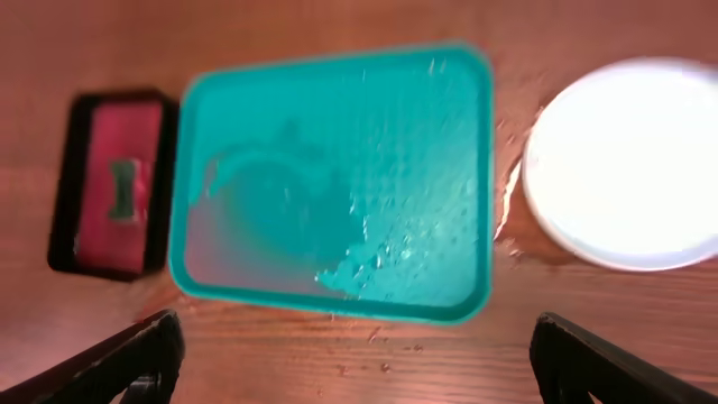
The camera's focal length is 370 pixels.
I want the one farther from the camera, the round white plastic plate near (x=628, y=168) or the spot at pixel (x=651, y=372). -> round white plastic plate near (x=628, y=168)
From the camera's viewpoint, is the spot at pixel (x=61, y=170) closer in than the spot at pixel (x=419, y=294)? -> No
Where along the depth axis is the spot at pixel (x=31, y=113), counting from the camera, in centimeters? Roughly is fine. -> 64
Distance from camera: which is greater, the spot at pixel (x=218, y=319) or the spot at pixel (x=601, y=91)? -> spot at pixel (x=218, y=319)
Please report the distance between the lens and the spot at pixel (x=95, y=376). Report lengths in centimeters. Roughly is fine. -> 7
